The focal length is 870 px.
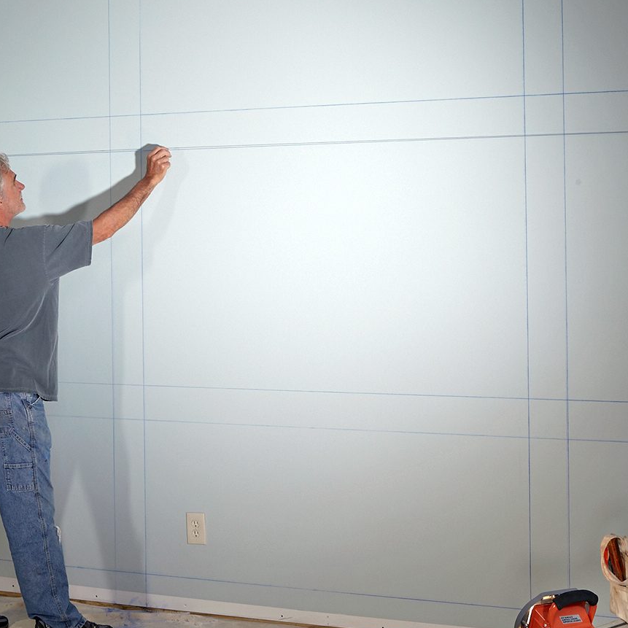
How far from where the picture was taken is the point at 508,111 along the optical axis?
2.72 metres

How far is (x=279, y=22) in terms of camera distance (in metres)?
2.90

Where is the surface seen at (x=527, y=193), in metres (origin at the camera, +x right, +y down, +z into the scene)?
(0.66, -0.37, 2.71)

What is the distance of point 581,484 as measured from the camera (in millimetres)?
2691

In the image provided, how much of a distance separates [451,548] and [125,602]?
1205mm

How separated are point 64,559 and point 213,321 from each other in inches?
39.3

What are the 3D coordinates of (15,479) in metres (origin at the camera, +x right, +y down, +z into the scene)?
(-0.94, 0.52, 2.69)

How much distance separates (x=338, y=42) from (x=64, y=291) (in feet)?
4.27

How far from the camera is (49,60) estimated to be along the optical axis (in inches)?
123

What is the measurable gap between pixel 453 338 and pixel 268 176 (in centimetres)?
82

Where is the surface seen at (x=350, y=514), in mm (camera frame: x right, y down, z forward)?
(122, 671, 2901)

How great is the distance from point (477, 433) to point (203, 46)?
159 cm

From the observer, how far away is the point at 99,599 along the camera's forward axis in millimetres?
3136

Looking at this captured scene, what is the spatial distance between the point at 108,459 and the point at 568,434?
1.59m

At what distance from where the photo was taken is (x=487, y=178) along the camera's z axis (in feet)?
9.01

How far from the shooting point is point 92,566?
3.14 meters

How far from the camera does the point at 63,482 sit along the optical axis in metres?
3.16

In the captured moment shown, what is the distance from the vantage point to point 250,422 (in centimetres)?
298
